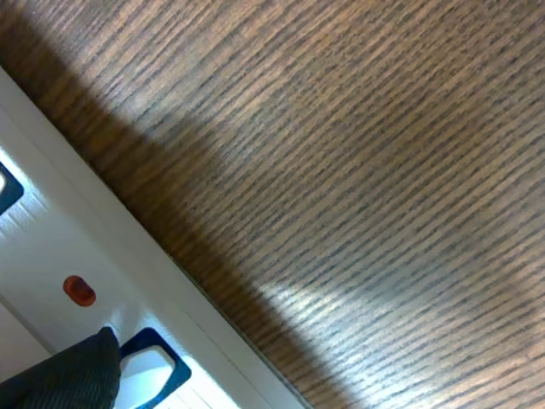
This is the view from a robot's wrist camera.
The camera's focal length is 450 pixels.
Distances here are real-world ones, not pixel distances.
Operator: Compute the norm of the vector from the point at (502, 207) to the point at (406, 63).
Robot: 3.7 centimetres.
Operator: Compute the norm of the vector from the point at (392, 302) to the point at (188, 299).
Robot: 5.0 centimetres.
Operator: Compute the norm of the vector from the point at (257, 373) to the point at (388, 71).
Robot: 8.0 centimetres.
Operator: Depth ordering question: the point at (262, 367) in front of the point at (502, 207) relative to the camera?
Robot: No.
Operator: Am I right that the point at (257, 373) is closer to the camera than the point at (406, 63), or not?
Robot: No.
